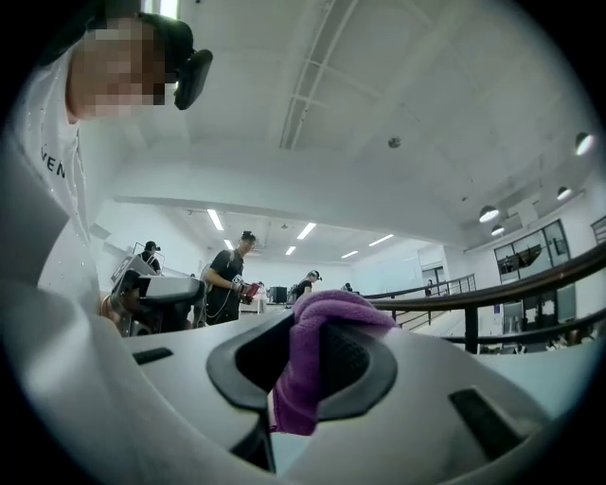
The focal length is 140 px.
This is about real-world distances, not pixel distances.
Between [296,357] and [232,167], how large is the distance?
2213mm

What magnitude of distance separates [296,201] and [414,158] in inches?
97.58

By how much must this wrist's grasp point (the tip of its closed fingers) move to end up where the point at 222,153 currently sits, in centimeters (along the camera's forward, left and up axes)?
(163.3, 120.1, 133.3)

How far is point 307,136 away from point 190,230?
442.9 centimetres

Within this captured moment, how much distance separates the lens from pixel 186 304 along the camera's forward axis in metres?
0.143

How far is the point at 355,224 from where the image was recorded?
213.8cm

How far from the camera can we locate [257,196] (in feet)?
5.622

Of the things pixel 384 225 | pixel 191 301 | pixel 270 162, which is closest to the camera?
pixel 191 301

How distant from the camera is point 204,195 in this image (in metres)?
1.508

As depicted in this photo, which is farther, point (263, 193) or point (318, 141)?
point (318, 141)

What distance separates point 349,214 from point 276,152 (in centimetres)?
150.1

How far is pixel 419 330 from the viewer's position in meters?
2.024

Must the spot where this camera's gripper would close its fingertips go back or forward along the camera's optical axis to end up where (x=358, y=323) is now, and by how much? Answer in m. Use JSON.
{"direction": "back", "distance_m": 0.029}

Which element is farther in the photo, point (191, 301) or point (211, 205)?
point (211, 205)

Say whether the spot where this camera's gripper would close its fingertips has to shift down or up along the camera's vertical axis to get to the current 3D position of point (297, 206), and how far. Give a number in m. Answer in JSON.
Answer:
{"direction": "up", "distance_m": 0.499}

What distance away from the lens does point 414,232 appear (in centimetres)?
251.0

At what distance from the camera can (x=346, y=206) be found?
6.865ft

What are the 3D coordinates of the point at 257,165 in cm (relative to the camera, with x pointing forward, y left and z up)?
(184.5, 67.3, 108.1)

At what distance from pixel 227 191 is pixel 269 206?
0.570 metres

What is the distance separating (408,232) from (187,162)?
12.989 feet

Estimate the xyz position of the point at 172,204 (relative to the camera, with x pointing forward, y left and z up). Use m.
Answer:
(1.462, 1.737, 0.487)

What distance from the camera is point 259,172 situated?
1.821 m

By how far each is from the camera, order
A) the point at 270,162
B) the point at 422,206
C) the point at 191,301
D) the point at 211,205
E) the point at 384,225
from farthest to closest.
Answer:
the point at 422,206 → the point at 384,225 → the point at 270,162 → the point at 211,205 → the point at 191,301

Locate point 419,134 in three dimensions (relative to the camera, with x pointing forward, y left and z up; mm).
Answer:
(1657, -1938, 1794)

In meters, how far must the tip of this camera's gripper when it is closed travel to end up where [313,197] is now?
1.973

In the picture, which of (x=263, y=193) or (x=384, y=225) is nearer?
(x=263, y=193)

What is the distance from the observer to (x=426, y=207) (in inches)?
109.72
